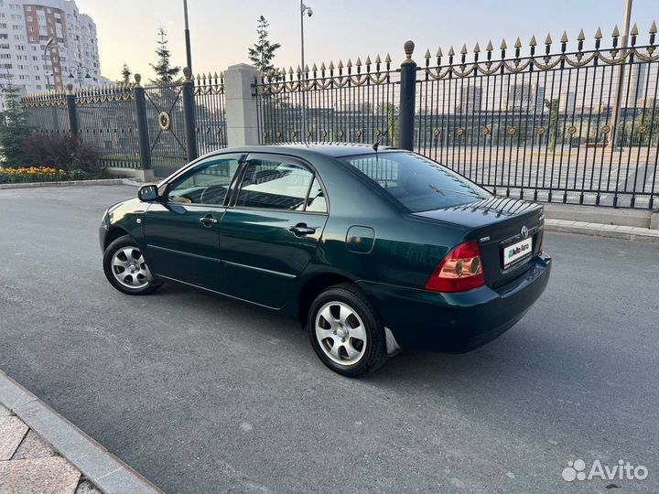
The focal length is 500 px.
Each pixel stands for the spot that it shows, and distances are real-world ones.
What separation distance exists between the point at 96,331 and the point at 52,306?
0.97m

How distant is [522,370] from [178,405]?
2.39 meters

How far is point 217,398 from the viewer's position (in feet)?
10.8

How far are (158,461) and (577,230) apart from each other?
7.57 meters

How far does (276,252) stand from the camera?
3.76m

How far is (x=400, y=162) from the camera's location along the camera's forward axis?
4.09 meters

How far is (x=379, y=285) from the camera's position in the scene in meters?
3.24

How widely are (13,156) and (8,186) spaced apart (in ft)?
13.1

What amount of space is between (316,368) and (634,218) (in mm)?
6900

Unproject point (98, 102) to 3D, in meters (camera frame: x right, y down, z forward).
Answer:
(-7.97, -4.97, 17.31)

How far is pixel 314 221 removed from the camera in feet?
11.7

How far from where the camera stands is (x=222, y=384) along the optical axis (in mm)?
3463

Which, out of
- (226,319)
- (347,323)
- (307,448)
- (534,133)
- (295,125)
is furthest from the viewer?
(295,125)

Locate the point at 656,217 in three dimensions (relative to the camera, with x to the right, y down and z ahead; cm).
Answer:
(519, -47, 796)

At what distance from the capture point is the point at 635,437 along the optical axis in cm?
280

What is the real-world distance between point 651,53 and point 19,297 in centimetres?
916

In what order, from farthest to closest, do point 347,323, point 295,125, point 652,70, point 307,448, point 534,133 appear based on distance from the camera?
point 295,125, point 534,133, point 652,70, point 347,323, point 307,448

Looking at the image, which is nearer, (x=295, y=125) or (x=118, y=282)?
(x=118, y=282)

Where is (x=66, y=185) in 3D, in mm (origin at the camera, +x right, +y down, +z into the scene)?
(-8613, -2022, 16422)

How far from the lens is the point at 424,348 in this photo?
3189 mm

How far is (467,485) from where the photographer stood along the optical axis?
2.46 metres

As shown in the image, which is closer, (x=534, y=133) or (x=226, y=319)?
(x=226, y=319)

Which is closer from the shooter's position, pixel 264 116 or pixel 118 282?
pixel 118 282
